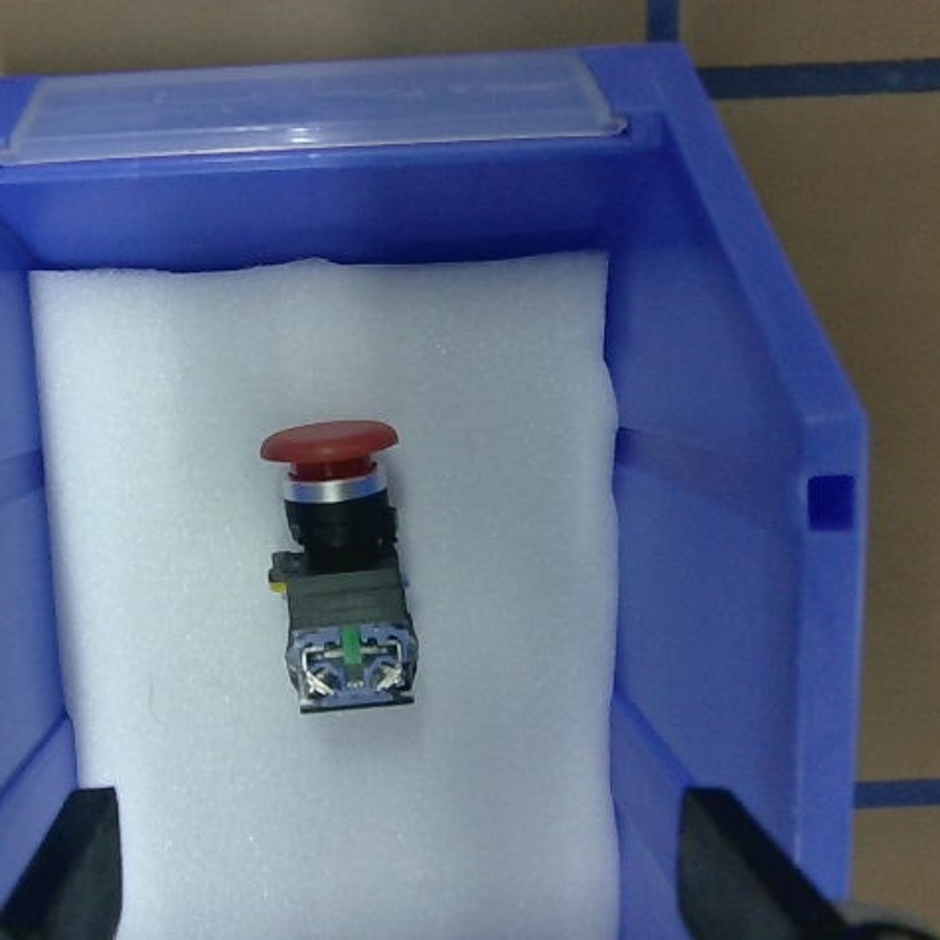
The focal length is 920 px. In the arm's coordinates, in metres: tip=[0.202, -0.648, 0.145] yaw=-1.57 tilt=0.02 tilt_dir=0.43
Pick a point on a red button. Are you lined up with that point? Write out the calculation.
Red button: pixel (338, 573)
Where the gripper would land: (388, 654)
Gap right in the image ≈ -0.014 m
Gap up in the image ≈ 0.023 m
Image right, in the arm's axes = (cos(yaw), sin(yaw)) = (cos(-1.57), sin(-1.57)) = (0.001, -1.000)
Image up, in the arm's axes = (-sin(yaw), cos(yaw)) = (1.000, 0.001)
Move = gap right × image right + gap up × image up = -0.014 × (0.001, -1.000) + 0.023 × (1.000, 0.001) = (0.023, 0.014) m
New position = tip + move = (0.202, -0.648) + (0.023, 0.014) = (0.225, -0.634) m
Distance to move = √(0.023² + 0.014²) = 0.027 m
Lined up (within 0.02 m)? 0.027 ≥ 0.02, so no
